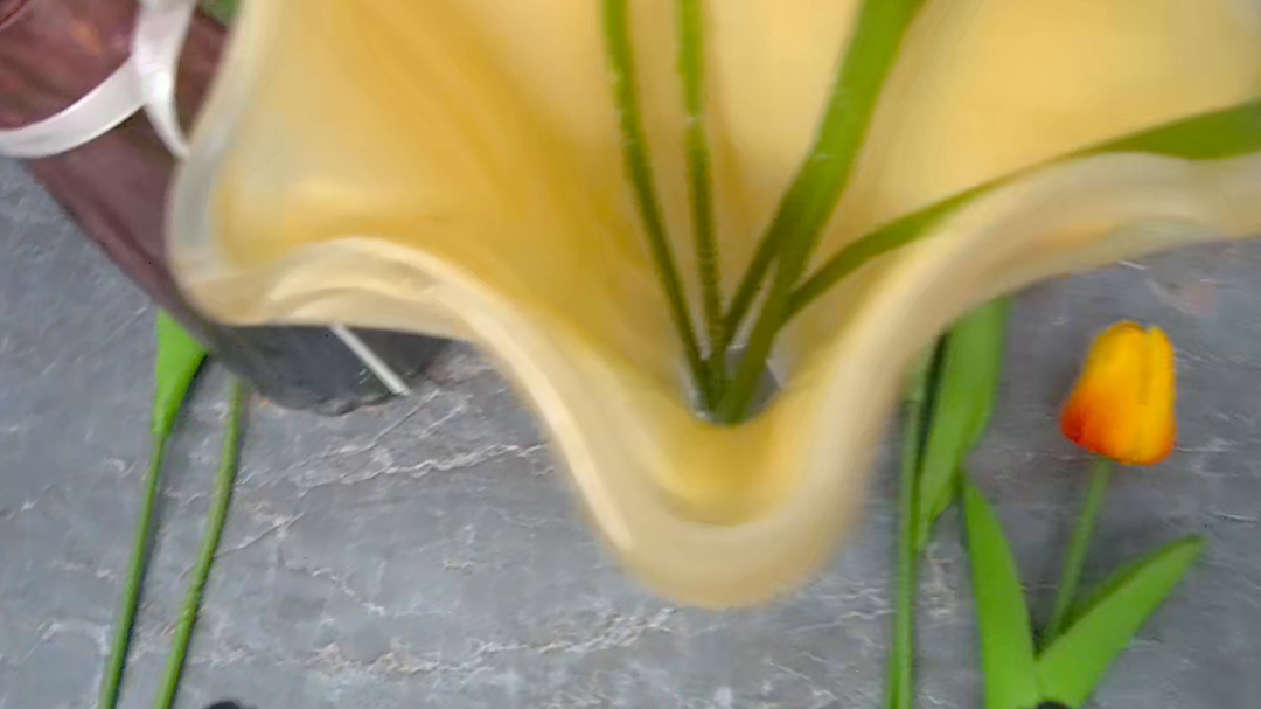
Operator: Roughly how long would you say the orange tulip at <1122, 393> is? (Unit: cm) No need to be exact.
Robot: 4 centimeters.
